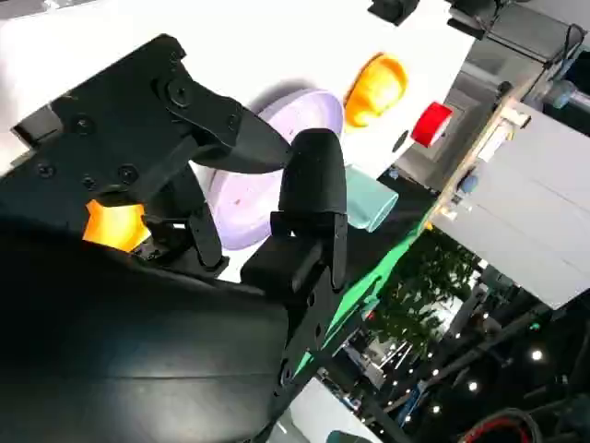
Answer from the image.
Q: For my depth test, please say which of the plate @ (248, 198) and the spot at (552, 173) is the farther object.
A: spot at (552, 173)
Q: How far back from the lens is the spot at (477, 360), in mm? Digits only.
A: 4340
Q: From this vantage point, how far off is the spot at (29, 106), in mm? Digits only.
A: 170
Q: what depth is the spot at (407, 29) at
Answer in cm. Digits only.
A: 45
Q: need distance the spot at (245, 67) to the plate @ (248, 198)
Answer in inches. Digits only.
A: 6
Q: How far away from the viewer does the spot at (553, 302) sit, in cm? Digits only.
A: 265
